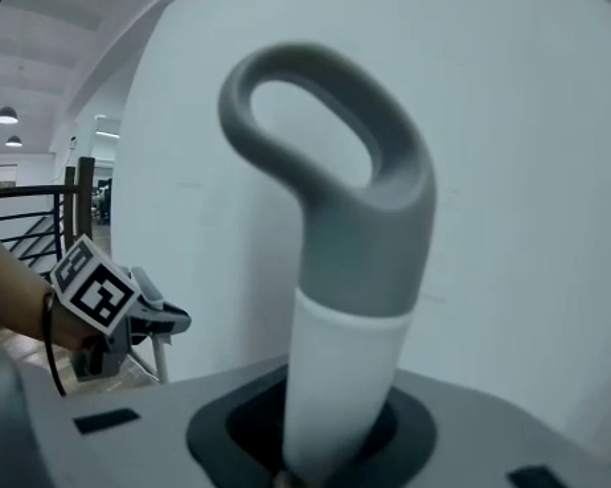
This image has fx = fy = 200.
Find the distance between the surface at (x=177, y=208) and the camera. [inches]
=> roughly 21.9 in
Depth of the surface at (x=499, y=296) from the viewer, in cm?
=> roughly 27.8 cm
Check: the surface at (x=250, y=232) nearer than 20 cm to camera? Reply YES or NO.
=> NO
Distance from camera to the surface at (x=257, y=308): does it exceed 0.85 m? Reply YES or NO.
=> NO
